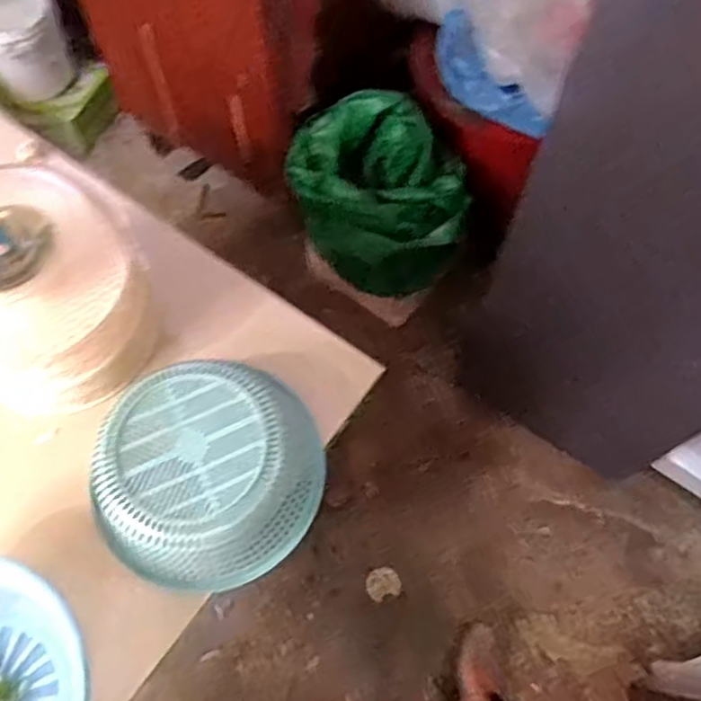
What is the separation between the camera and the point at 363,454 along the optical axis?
4.472 ft

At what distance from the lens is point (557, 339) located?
4.431 ft

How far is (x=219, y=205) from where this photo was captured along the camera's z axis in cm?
153.2

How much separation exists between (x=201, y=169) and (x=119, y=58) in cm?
31.1

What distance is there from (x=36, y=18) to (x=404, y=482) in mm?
1291

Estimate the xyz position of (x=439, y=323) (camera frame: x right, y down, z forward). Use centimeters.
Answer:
(19.1, -5.9, 141.9)

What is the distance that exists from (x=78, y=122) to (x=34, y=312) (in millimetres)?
1123

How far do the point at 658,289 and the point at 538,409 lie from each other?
0.371m

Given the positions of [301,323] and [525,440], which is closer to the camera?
[301,323]

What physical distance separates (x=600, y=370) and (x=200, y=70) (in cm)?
96.9

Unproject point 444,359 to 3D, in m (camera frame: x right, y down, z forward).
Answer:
(0.204, 0.021, 1.428)

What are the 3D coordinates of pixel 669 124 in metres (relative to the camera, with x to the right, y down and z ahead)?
(0.504, -0.357, 1.035)

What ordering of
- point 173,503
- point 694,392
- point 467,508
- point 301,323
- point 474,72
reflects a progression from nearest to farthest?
point 173,503, point 301,323, point 474,72, point 694,392, point 467,508

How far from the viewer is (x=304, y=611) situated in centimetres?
122.8

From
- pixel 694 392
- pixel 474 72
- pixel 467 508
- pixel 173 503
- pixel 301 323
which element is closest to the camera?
pixel 173 503

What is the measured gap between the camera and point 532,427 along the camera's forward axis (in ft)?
4.695

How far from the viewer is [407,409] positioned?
139.0 centimetres

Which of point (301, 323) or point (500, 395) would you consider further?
point (500, 395)

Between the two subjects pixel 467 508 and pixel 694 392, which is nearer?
pixel 694 392

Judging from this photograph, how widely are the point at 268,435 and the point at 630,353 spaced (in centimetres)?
84.5

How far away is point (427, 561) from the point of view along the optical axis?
1.291 meters

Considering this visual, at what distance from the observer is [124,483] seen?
67.5cm

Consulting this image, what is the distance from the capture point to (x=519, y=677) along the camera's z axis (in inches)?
46.74
